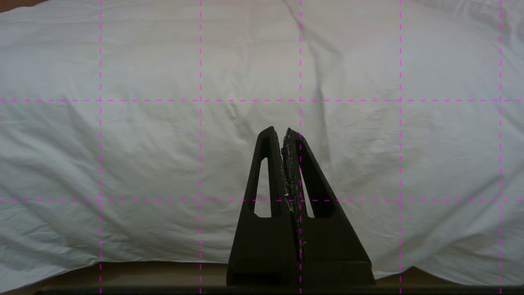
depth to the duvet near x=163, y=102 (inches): 19.6
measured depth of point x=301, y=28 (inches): 28.2
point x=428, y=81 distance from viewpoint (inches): 17.3
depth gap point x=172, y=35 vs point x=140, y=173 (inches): 7.3
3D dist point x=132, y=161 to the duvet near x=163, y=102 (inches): 4.9
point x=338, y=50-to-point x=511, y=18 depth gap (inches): 4.2
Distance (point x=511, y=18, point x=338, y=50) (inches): 18.2
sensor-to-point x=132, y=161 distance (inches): 19.5
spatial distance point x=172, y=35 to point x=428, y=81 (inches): 23.4
